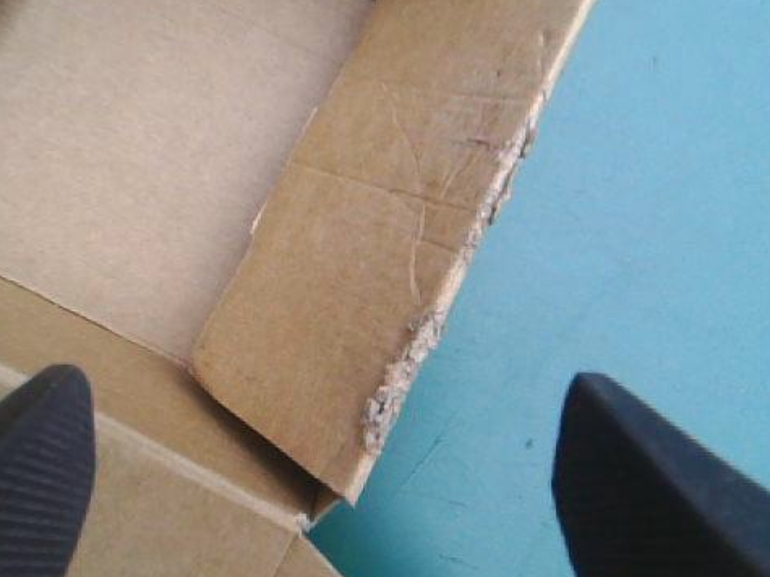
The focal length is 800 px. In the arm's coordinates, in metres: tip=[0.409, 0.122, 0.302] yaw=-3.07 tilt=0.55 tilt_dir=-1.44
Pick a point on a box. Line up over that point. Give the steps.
Box: at (201, 167)
Where the gripper would land: (333, 386)
Error right in the picture: about -0.058 m
Error up in the picture: about 0.091 m
Picture right, in the arm's axes = (cos(yaw), sin(yaw)) = (cos(-3.07), sin(-3.07)) = (-0.997, -0.072)
Picture up, in the arm's axes = (-sin(yaw), cos(yaw)) = (0.072, -0.997)
Move = error right * picture right + error up * picture up = -0.058 * (-0.997, -0.072) + 0.091 * (0.072, -0.997) = (0.064, -0.087) m
Target = tip + move = (0.409, 0.122) + (0.064, -0.087) = (0.473, 0.035) m
Length of the move = sqrt(0.064^2 + (-0.087)^2) = 0.108 m
Already lined up (within 0.02 m)? 0.108 >= 0.02, so no
